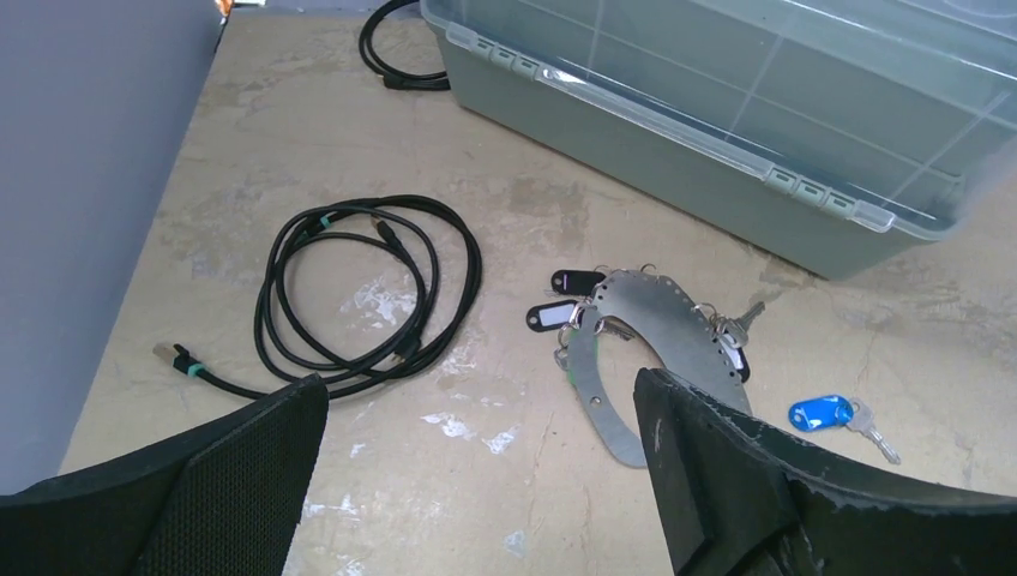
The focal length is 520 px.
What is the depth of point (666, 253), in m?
0.451
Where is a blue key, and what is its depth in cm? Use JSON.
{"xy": [820, 413], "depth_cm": 38.9}
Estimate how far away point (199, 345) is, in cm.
41.8
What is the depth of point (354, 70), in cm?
54.2
